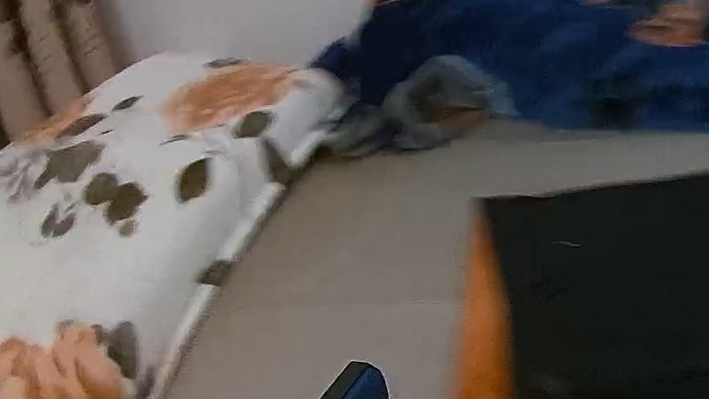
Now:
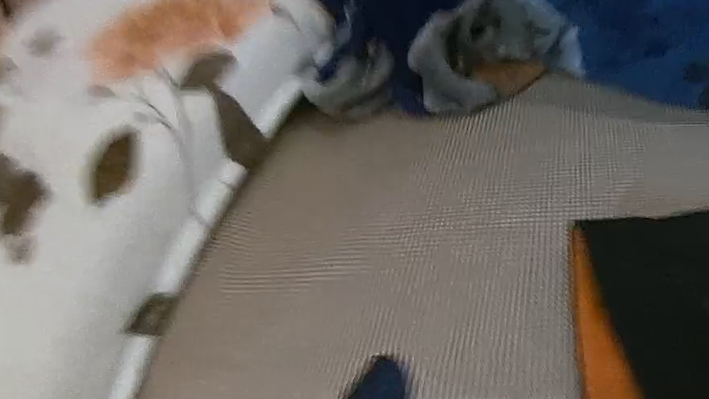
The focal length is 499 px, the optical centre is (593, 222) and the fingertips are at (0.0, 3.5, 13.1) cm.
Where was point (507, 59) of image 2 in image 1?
[454, 107]
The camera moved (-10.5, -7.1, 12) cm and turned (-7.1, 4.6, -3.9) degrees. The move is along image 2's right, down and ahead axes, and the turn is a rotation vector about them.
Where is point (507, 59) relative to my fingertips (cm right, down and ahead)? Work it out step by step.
Match in image 1: (454, 107)
Lens distortion: small
With the camera's turn undone = (454, 107) rotated by (7.1, -4.6, 3.9) degrees = (414, 24)
Parallax in x = 414 - 507 = -93 px
Pixels from centre = 414 - 593 = -179 px
Depth = (focal length · move right - pixels from centre · move ahead) / parallax = (499 · (-10.5) - (-179) · 12) / (-93) = (-5239.5 - (-2148)) / (-93) = -3091.5 / (-93) = 33.2 cm
Right of the camera ≈ -6.0 cm
Down from the camera ≈ -11.4 cm
From the fingertips = (right, down, depth) - fingertips = (-6.0, -11.4, 33.2) - (0.0, 3.5, 13.1) = (-6.0, -14.9, 20.1) cm
Between the fingers? no
